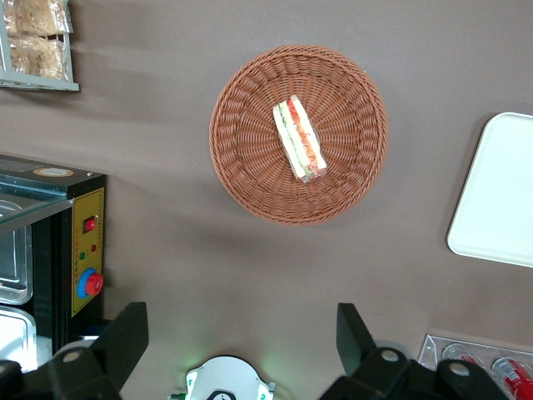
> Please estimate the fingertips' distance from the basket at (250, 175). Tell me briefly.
approx 0.447 m
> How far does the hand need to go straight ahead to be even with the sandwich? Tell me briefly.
Approximately 0.347 m.
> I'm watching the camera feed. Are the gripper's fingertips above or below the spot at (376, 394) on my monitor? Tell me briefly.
The gripper's fingertips appear above the spot at (376, 394) in the picture.
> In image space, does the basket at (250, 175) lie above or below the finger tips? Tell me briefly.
The basket at (250, 175) appears above the finger tips in the picture.
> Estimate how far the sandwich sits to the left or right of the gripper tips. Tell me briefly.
My estimate is 0.062 m right.
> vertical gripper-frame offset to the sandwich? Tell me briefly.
I'd say 0.092 m up.
